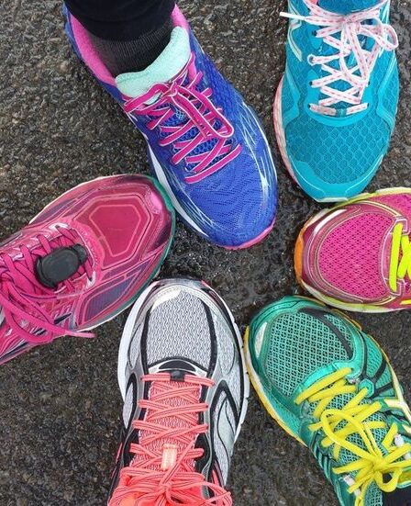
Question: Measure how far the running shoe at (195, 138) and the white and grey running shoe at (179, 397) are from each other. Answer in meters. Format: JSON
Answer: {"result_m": 0.212}

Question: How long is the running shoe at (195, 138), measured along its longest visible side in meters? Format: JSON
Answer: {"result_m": 0.241}

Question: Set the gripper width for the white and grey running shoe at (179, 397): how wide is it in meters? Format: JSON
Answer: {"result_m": 0.103}

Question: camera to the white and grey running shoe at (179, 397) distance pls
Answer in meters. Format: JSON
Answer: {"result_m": 0.649}

